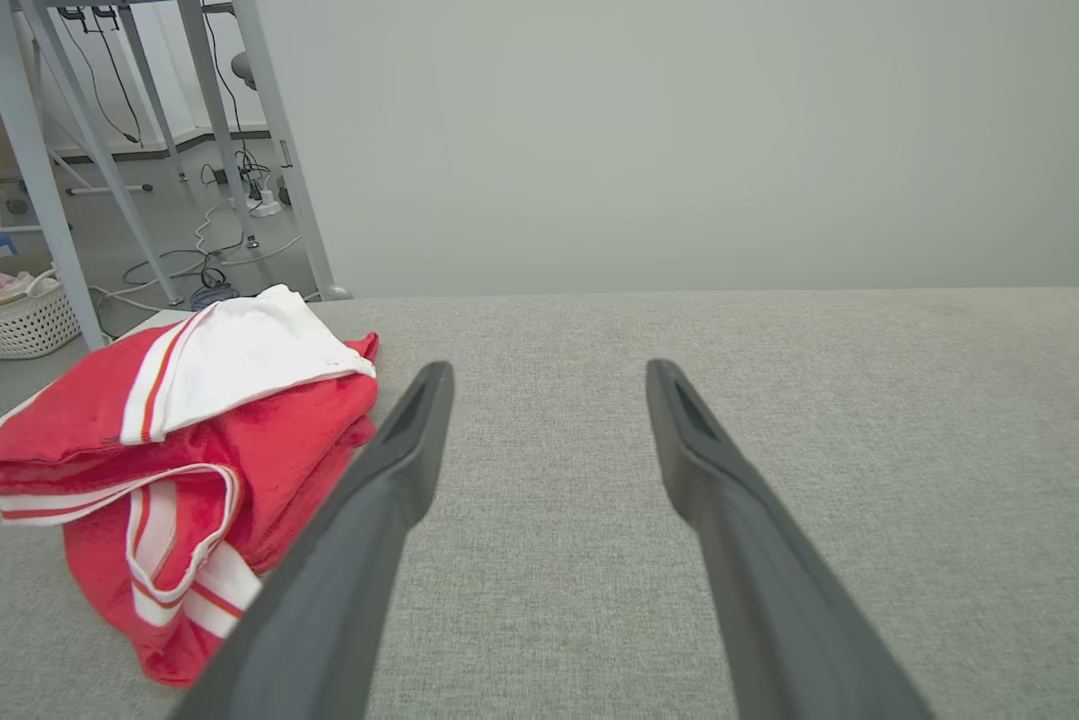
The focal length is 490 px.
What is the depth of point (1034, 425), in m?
0.285
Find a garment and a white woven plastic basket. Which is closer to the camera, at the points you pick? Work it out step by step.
Garment: pixel (176, 453), depth ≈ 23.7 cm
White woven plastic basket: pixel (16, 331), depth ≈ 98.9 cm
Compare the depths: 23.7 < 98.9
Closer: garment
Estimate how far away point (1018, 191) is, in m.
0.590
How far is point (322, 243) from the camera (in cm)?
70.4
